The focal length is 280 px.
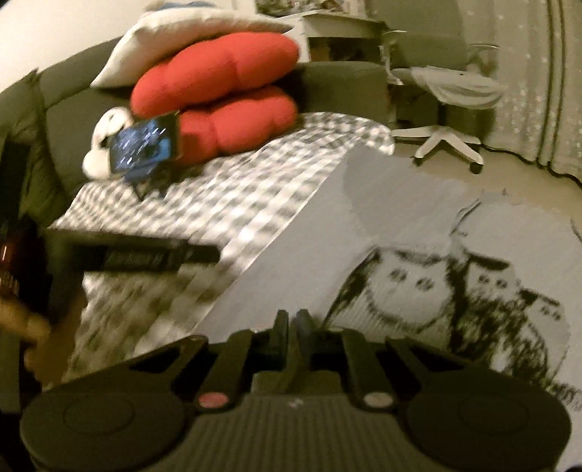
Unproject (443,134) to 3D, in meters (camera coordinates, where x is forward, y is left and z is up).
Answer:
(1.255, -0.800, 0.553)

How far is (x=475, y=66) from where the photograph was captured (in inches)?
45.53

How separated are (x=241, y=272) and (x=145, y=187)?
13.31 inches

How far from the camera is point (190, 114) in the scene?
465mm

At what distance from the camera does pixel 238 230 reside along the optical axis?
0.952 ft

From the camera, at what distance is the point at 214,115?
476 mm

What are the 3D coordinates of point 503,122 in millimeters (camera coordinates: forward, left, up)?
(1200, -1250, 703)

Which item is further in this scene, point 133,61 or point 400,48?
point 400,48

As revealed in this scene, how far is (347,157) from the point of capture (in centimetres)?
37.9

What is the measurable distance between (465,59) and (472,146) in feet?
1.753

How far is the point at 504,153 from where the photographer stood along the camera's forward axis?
1326 mm

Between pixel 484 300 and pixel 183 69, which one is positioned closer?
pixel 484 300

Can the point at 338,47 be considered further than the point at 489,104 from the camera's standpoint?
Yes

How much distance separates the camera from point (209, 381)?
6.1 cm

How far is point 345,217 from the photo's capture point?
27.5 cm

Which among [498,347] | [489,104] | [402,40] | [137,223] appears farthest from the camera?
[402,40]

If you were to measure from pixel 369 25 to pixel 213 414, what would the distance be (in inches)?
66.56

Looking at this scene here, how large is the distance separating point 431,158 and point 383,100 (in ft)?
2.803

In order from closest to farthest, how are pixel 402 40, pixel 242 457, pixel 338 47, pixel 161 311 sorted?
pixel 242 457 < pixel 161 311 < pixel 402 40 < pixel 338 47

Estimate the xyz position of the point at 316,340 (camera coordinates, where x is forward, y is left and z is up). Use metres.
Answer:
(0.093, -0.009, -0.037)

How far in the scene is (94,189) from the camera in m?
0.514

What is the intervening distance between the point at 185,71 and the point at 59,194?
50.2 cm

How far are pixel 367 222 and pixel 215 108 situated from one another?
0.387 m
